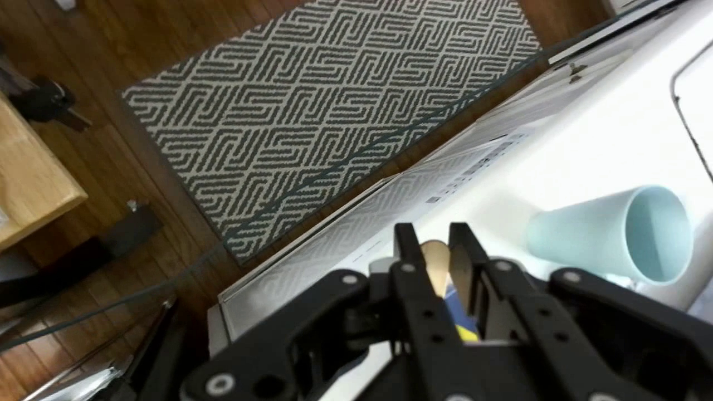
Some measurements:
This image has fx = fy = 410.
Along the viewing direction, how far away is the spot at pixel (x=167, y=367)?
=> About 56.1 cm.
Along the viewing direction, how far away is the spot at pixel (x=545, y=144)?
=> About 48.8 cm.
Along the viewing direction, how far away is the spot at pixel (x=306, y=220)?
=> About 129.6 cm.
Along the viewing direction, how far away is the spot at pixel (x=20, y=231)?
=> About 32.5 cm.
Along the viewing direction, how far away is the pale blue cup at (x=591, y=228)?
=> About 35.9 cm.
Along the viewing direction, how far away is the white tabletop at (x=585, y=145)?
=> About 50.9 cm.
